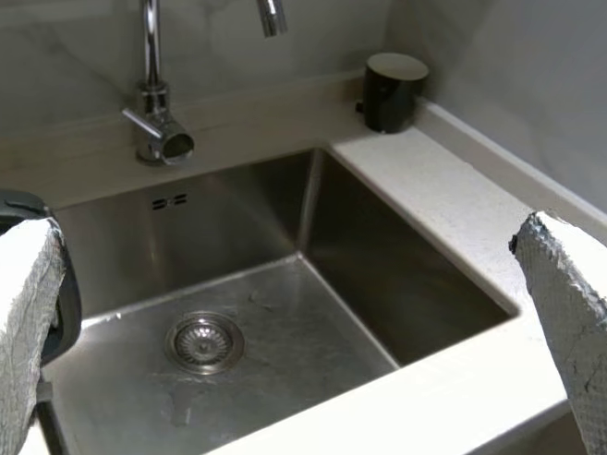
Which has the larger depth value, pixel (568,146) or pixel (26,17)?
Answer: pixel (568,146)
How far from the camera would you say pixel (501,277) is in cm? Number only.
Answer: 72.3
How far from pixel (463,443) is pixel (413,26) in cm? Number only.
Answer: 65.7
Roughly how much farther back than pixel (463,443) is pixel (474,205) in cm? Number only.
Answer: 30.0
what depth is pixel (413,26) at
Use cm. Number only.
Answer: 96.5
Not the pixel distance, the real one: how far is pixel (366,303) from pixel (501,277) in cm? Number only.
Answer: 24.0
